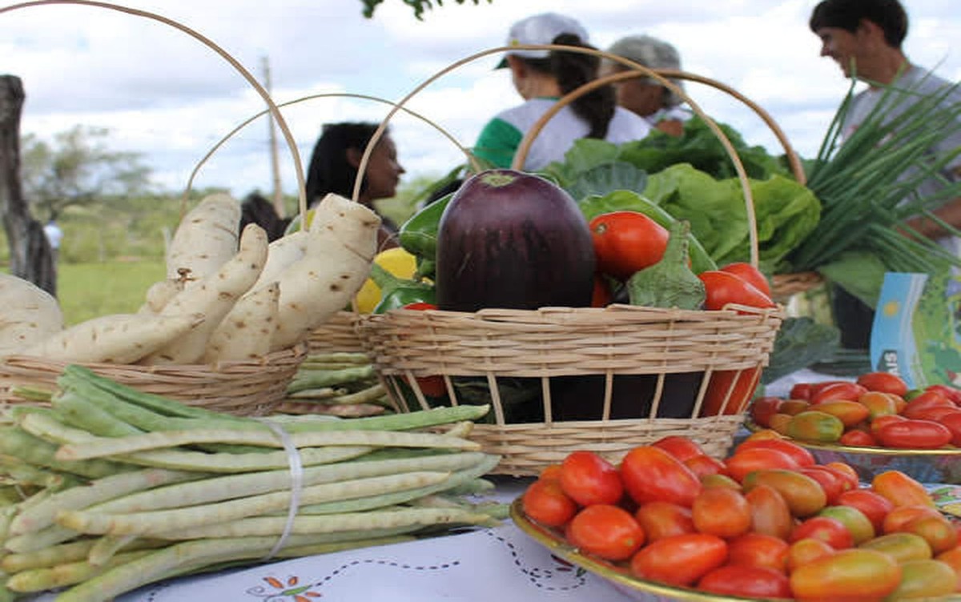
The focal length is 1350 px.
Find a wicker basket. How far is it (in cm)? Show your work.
Position in the image: (581, 363)
Endpoints: (381, 375), (770, 348)
Size in the image = √((770 − 381)² + (375 − 348)²) = 390 px
True size ≈ 32.8 cm
Distance = focal length × true size ÷ size in the image = 1350 × 32.8 ÷ 390 = 113.5 cm
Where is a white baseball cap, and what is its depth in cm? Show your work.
Position in the image: (541, 34)
Endpoints: (506, 44), (580, 23)
Size in the image = √((580 − 506)² + (44 − 23)²) = 77 px
True size ≈ 13.8 cm
Distance = focal length × true size ÷ size in the image = 1350 × 13.8 ÷ 77 = 241.9 cm
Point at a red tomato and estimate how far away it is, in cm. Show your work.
Position in the image: (679, 558)
Endpoints: (630, 567), (726, 549)
Size in the image = √((726 − 630)² + (567 − 549)²) = 98 px
True size ≈ 6.2 cm
Distance = focal length × true size ÷ size in the image = 1350 × 6.2 ÷ 98 = 85.4 cm
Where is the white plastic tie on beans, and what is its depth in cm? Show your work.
Position in the image: (293, 484)
Endpoints: (283, 548), (287, 432)
Size in the image = √((287 − 283)² + (548 − 432)²) = 116 px
True size ≈ 8.3 cm
Distance = focal length × true size ÷ size in the image = 1350 × 8.3 ÷ 116 = 96.6 cm
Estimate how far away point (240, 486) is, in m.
0.95
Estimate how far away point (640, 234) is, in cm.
118.2
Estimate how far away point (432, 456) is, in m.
1.03
